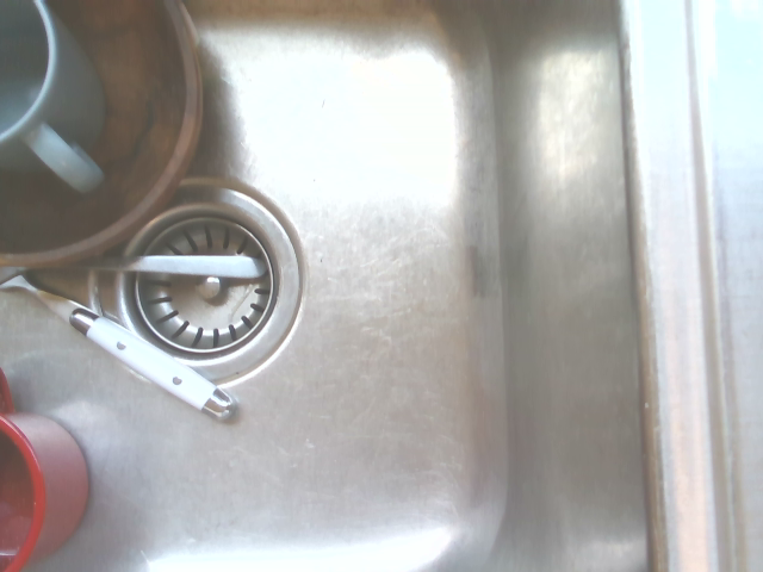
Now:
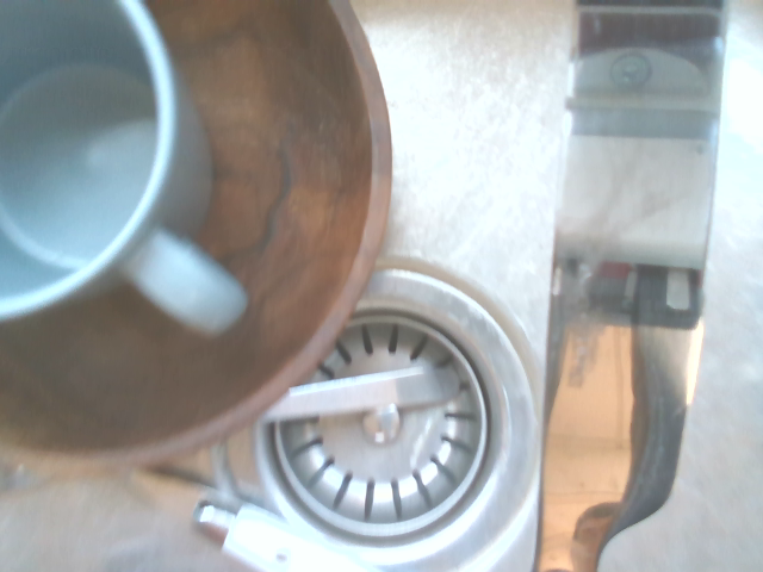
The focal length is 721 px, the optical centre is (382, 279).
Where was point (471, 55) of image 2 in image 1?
[286, 57]
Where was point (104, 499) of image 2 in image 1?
[19, 306]
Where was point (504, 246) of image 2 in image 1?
[291, 178]
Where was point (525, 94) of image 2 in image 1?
[316, 86]
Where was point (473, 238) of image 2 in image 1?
[273, 172]
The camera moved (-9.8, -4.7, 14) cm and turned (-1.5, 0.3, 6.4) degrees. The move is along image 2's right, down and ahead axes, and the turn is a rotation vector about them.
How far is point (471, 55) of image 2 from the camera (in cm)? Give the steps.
Match in image 1: (286, 57)
Lens distortion: small
Corrected for the turn = (286, 57) rotated by (1.5, -0.3, -6.4) degrees = (256, 48)
Shift in x = 256 − 471 = -215 px
Pixels from centre = 256 − 382 = -126 px
Depth = (focal length × move right − pixels from centre × move ahead) / shift = (721 × (-9.8) − (-126) × 14) / (-215) = (-7065.8 − (-1764)) / (-215) = -5301.8 / (-215) = 24.7 cm
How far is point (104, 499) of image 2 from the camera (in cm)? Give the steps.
Match in image 1: (19, 306)
Lens distortion: small
Corrected for the turn = (19, 306) rotated by (1.5, -0.3, -6.4) degrees = (19, 328)
Shift in y = 328 − 499 = -171 px
Pixels from centre = 328 − 279 = 49 px
Depth = (focal length × move down − pixels from centre × move ahead) / shift = (721 × (-4.7) − 49 × 14) / (-171) = (-3388.7 − 686) / (-171) = -4074.7 / (-171) = 23.8 cm
